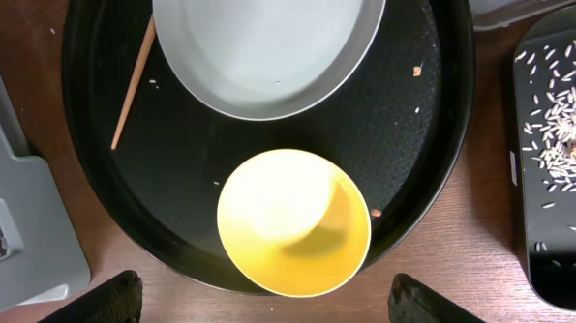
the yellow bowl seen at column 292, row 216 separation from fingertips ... 19.2 centimeters.
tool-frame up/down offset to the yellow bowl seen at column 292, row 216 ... 8.3 centimeters down.
